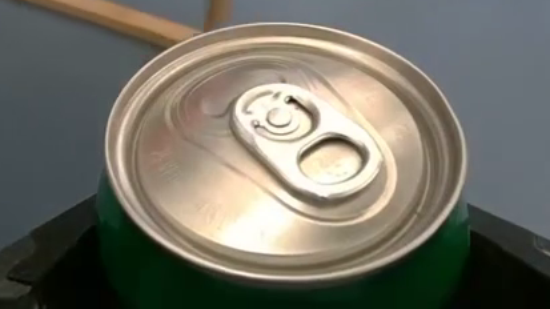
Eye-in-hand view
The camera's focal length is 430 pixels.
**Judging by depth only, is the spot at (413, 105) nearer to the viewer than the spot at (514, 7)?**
Yep.

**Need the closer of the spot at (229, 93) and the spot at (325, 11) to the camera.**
spot at (229, 93)

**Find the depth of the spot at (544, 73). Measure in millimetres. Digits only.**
396

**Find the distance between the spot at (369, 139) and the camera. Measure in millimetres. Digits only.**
72

